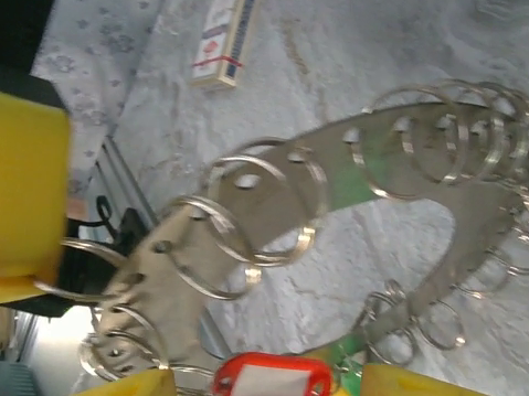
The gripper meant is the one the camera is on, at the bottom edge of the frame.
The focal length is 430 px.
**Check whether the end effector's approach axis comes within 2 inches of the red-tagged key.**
yes

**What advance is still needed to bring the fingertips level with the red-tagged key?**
about 0.9 inches

